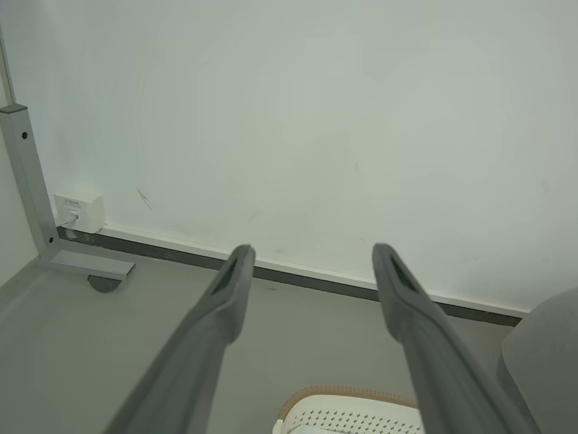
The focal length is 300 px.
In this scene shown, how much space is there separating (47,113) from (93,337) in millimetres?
483

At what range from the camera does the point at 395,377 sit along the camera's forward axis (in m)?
0.626

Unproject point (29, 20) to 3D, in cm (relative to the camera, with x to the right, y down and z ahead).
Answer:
(-49.0, -37.2, 56.4)

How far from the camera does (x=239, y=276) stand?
92 mm

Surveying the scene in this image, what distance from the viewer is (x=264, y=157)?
2.124ft

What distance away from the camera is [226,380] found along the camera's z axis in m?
0.559

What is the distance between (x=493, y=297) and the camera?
0.780 m

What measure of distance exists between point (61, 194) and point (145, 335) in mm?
384

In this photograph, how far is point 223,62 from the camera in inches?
22.32

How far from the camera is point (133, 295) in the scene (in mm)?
691

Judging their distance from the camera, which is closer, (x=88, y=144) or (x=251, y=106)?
(x=251, y=106)

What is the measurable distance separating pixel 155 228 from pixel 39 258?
238mm

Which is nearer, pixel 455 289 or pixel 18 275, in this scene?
pixel 18 275

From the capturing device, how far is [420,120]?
1.906 feet

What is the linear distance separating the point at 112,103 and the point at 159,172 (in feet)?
0.531

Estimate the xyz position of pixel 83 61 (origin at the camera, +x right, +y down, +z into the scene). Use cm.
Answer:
(-39.9, -30.3, 59.1)

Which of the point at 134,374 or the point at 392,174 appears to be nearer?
the point at 134,374
